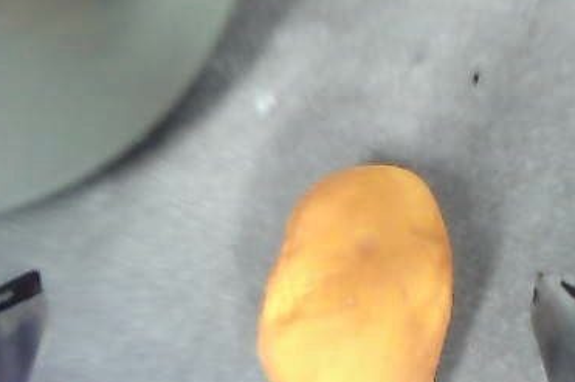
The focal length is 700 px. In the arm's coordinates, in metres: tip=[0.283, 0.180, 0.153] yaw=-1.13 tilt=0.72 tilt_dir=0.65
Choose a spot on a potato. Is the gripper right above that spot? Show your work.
Potato: pixel (358, 308)
Where the gripper would land: (334, 326)
Offset right in the image: about 0.007 m
Offset up in the image: about 0.006 m
Image right, in the arm's axes = (cos(yaw), sin(yaw)) = (cos(-1.13), sin(-1.13)) = (0.427, -0.904)
Image up, in the arm's axes = (-sin(yaw), cos(yaw)) = (0.904, 0.427)
Move = offset right * image right + offset up * image up = 0.007 * (0.427, -0.904) + 0.006 * (0.904, 0.427) = (0.008, -0.004) m
Goal = tip + move = (0.283, 0.180) + (0.008, -0.004) = (0.291, 0.176) m
Length of the move = sqrt(0.008^2 + (-0.004)^2) = 0.009 m
Lined up (within 0.02 m)? 0.009 < 0.02, so yes
